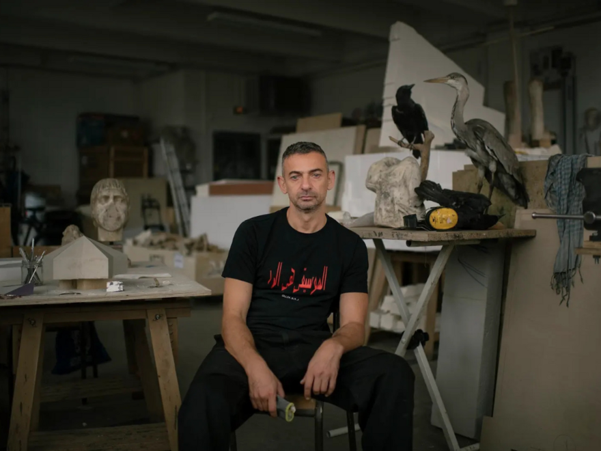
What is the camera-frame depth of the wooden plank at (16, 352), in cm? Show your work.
Edges: (16, 324), (15, 373)
Actual span across the line of sight ≈ 18.3 cm
Span in the image = √((16 - 15)² + (373 - 324)²) = 49 px
Focal length ≈ 630 px
Distance from the camera = focal length · actual span / span in the image = 630 · 18.3 / 49 = 235.3 cm
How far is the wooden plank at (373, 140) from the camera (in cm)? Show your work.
Edges: (373, 127), (370, 153)
Actual span across the line of sight ≈ 23.9 cm
Span in the image = √((373 - 370)² + (153 - 127)²) = 26 px
Distance from the camera = focal length · actual span / span in the image = 630 · 23.9 / 26 = 579.1 cm
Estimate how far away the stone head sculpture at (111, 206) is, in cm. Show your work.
Edges: (109, 178), (109, 242)
Actual span across the line of sight ≈ 31.1 cm
Span in the image = 242 - 178 = 64 px
Distance from the camera = focal length · actual span / span in the image = 630 · 31.1 / 64 = 306.1 cm
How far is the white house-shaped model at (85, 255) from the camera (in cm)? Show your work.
Edges: (42, 260), (127, 258)
Actual span across the line of sight ≈ 31.7 cm
Span in the image = √((127 - 42)² + (260 - 258)²) = 85 px
Distance from the camera = focal length · actual span / span in the image = 630 · 31.7 / 85 = 235.0 cm
